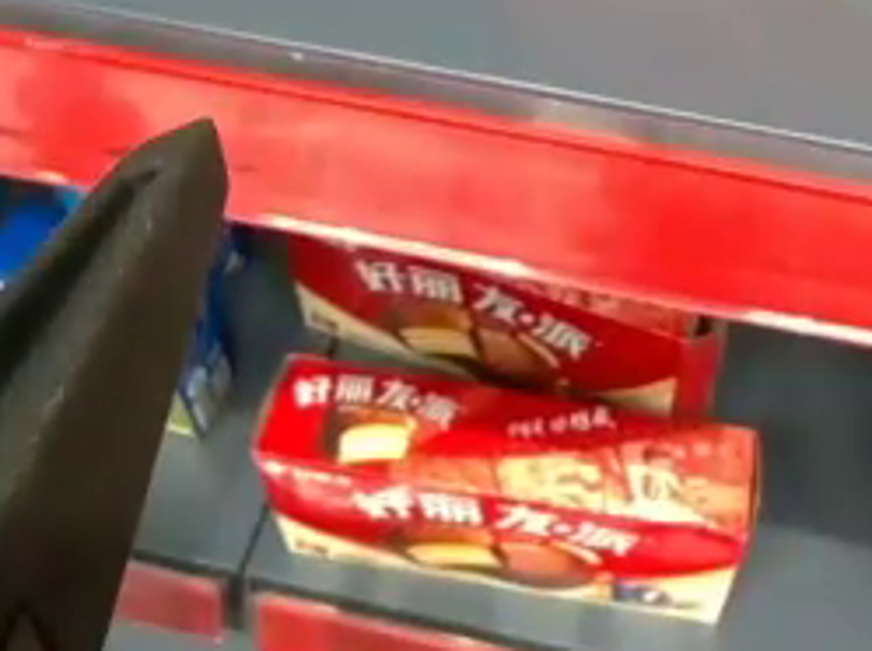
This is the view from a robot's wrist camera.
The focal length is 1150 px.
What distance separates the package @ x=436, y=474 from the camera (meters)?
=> 0.550
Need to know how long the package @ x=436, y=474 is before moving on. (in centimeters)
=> 24.2
